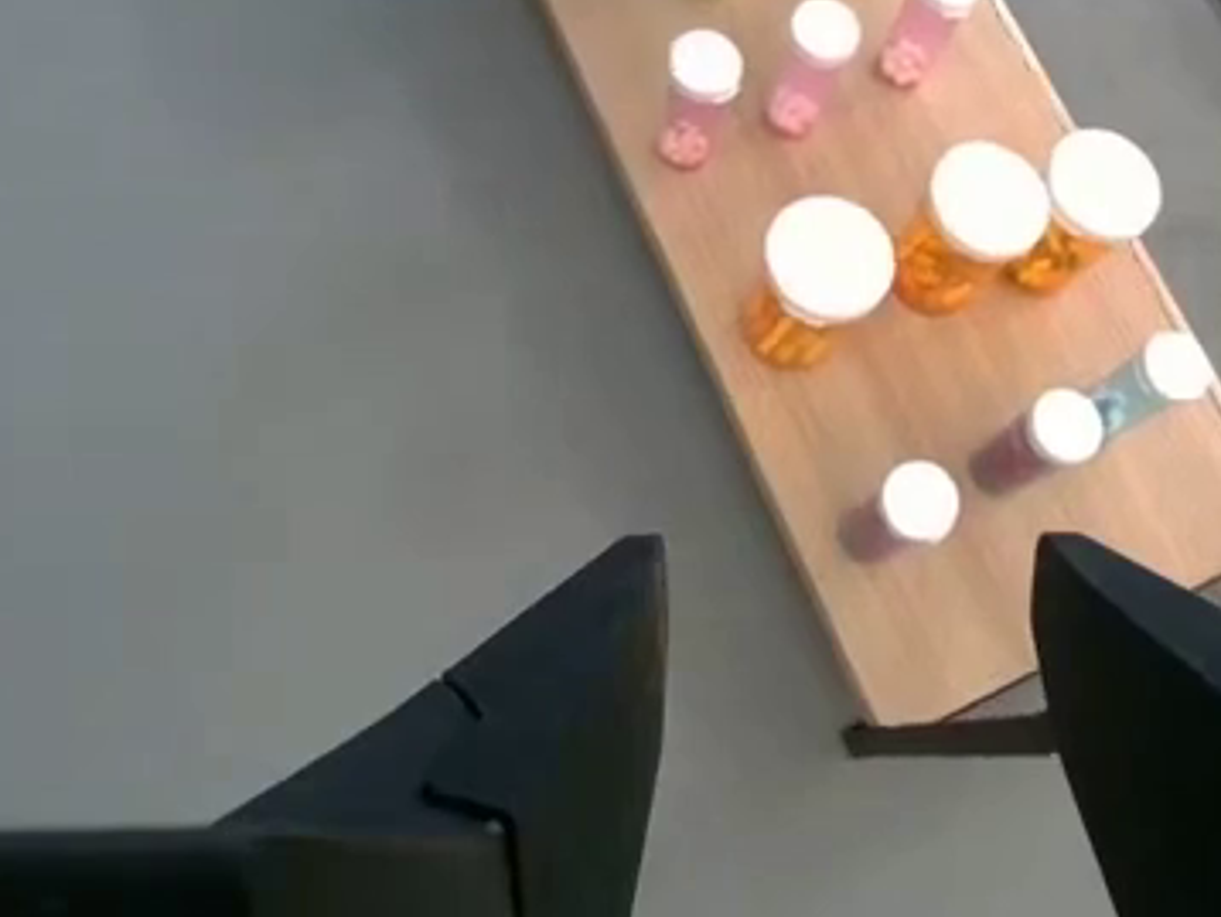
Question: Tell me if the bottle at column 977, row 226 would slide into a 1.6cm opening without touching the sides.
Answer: nope

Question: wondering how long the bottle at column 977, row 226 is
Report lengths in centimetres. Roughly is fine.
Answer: ~7cm

